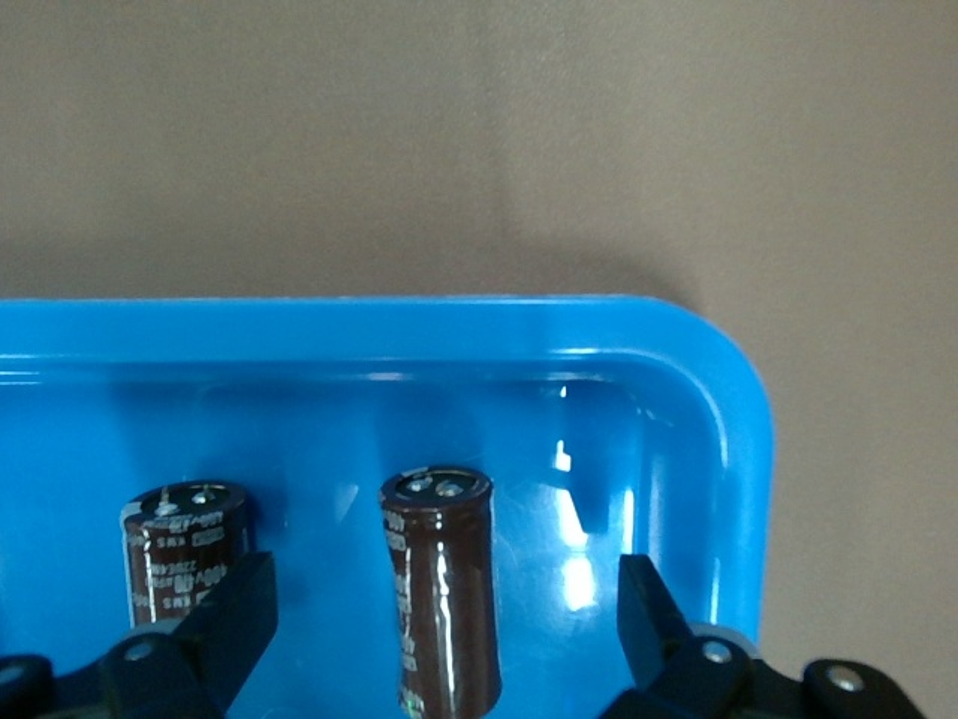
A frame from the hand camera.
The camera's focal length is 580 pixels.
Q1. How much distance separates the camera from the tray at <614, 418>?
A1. 164 millimetres

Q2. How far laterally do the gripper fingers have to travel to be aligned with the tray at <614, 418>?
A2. 47 millimetres right

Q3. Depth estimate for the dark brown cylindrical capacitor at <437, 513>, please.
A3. 138 millimetres

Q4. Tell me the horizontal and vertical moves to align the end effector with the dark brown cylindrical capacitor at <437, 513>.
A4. 1 millimetre left, then 29 millimetres up

